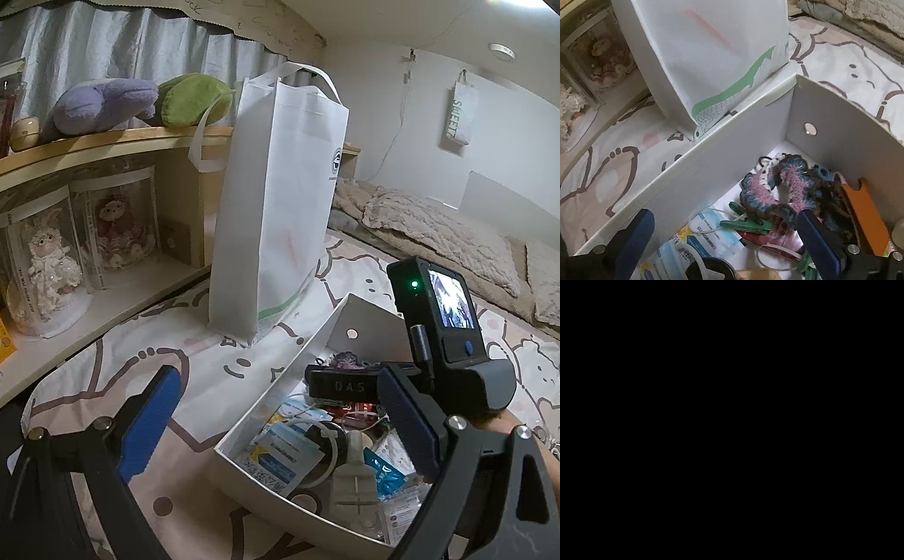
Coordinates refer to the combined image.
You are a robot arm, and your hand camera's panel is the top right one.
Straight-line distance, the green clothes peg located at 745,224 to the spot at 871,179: 15.4 centimeters.
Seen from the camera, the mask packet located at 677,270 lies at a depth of 13.3 centimeters.
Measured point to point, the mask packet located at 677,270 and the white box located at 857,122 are 22.4 centimeters apart.
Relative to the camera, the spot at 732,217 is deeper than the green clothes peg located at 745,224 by 3.4 centimeters.
